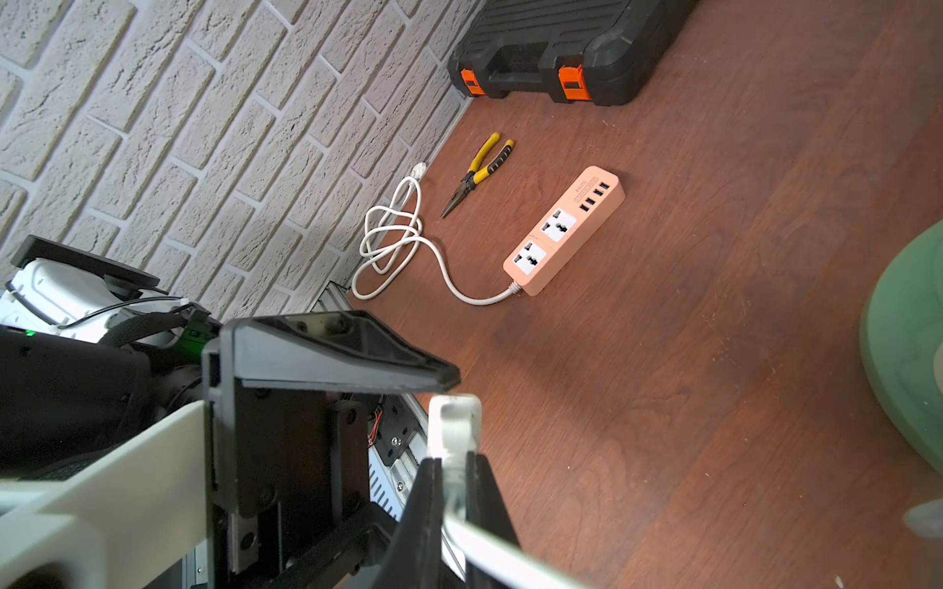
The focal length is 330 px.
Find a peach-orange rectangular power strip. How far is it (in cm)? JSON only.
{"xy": [594, 195], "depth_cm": 38.6}
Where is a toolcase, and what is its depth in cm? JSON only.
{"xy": [577, 50], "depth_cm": 41.8}
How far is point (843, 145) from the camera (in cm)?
28.7
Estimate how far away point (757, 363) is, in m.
0.268
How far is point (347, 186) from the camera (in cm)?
65.4
